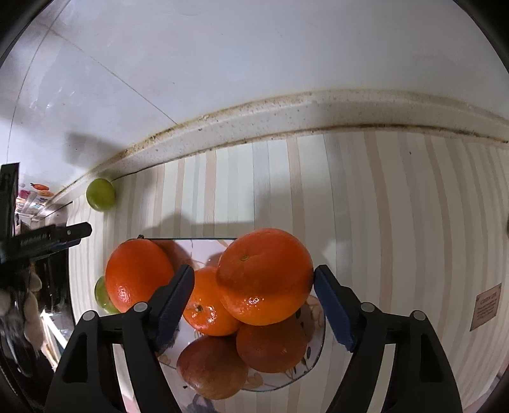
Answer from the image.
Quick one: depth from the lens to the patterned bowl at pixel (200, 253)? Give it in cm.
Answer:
18.6 centimetres
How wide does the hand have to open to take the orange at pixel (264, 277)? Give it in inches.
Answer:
2.2 inches
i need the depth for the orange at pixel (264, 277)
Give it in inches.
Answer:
3.9 inches
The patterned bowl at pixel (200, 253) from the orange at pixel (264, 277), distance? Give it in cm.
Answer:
10.3 centimetres
